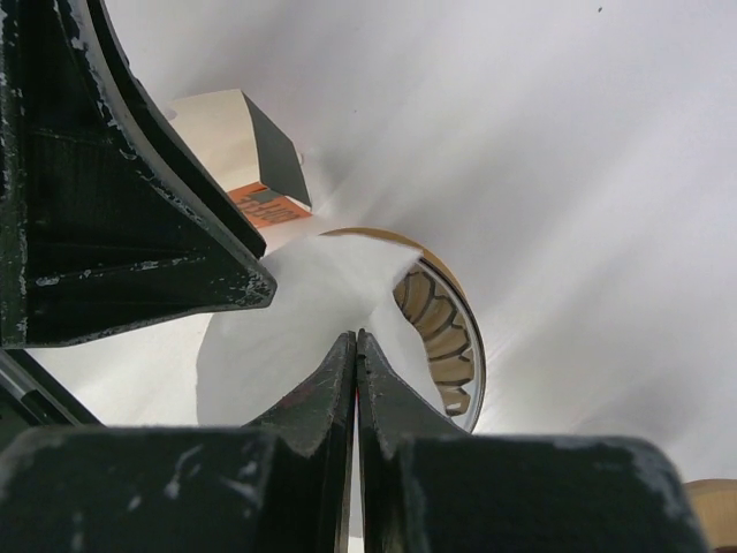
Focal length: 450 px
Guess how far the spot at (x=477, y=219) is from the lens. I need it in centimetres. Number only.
36.3

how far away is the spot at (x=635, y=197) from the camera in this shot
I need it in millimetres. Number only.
353

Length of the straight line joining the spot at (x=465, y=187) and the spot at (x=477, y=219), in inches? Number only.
1.1

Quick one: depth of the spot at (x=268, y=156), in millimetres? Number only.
268

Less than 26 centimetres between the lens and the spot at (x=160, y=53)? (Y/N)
N

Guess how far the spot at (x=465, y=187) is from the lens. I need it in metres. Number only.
0.362

